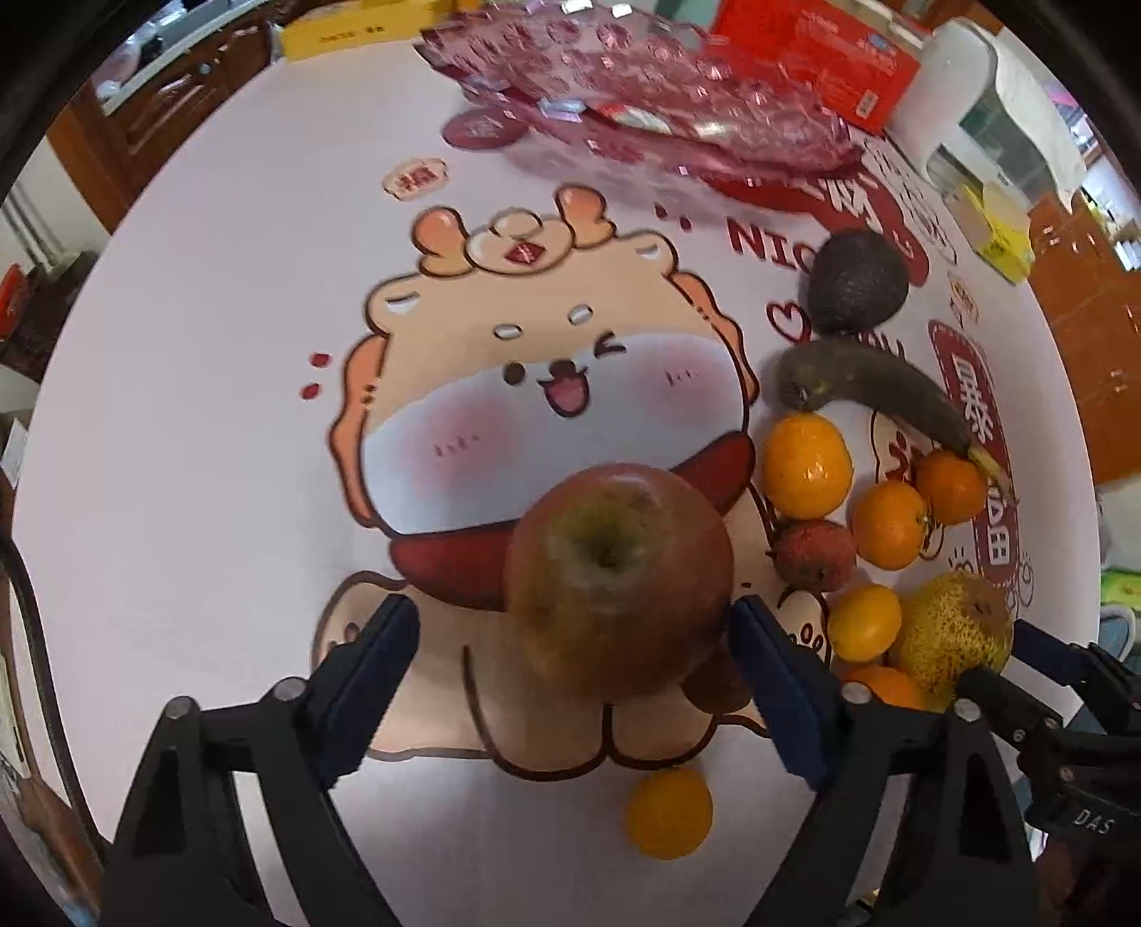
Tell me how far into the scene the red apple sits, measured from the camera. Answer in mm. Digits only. 99
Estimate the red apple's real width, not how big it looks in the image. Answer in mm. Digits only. 58
